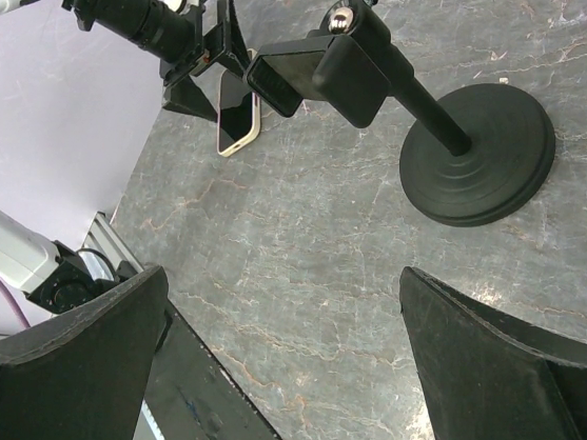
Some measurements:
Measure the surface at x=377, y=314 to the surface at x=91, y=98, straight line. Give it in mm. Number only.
674
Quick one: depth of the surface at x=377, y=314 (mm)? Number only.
335
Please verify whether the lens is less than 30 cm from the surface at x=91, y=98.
No
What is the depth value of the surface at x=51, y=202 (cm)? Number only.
77.0
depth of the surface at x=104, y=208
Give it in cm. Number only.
83.7
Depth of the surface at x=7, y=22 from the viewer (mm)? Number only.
640
